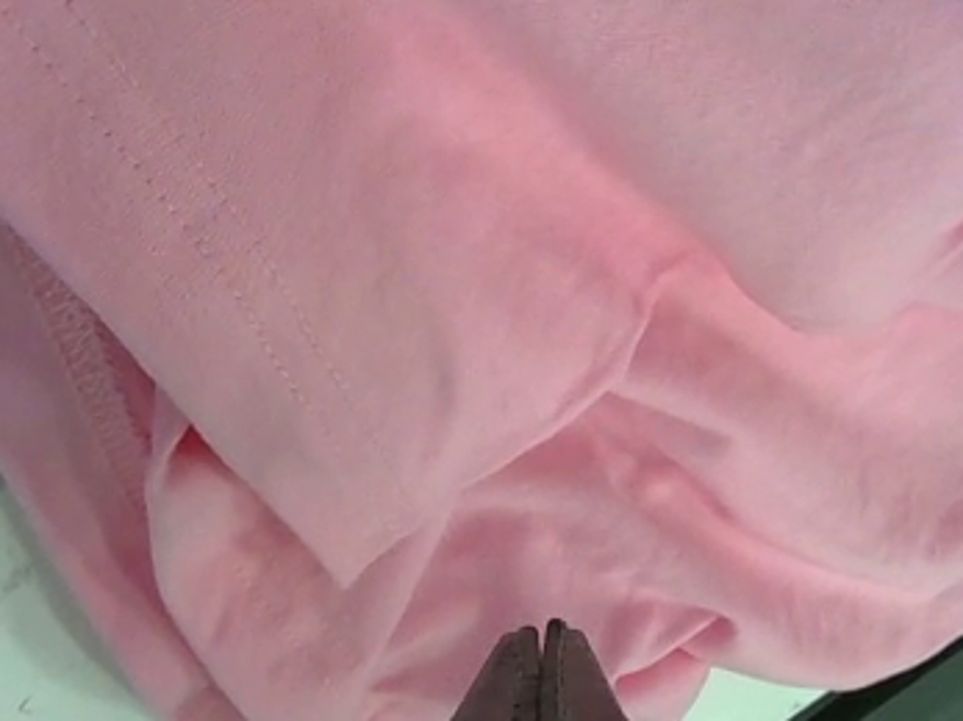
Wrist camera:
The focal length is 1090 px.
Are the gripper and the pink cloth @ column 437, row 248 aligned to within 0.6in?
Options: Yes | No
No
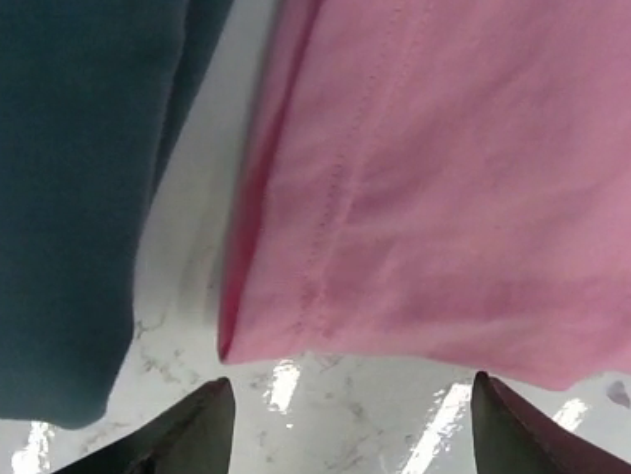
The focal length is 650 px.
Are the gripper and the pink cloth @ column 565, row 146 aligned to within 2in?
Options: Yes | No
No
